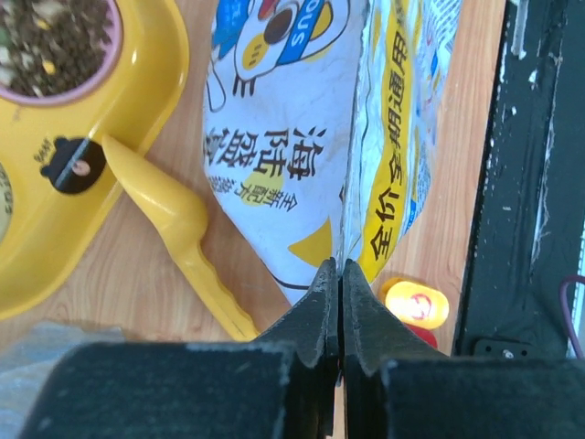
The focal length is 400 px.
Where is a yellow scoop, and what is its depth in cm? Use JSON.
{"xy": [169, 203], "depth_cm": 32.9}
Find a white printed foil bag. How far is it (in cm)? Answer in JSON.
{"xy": [325, 80], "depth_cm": 17.9}
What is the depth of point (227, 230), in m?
0.386
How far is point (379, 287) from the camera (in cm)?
40.0
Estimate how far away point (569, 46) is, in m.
0.427
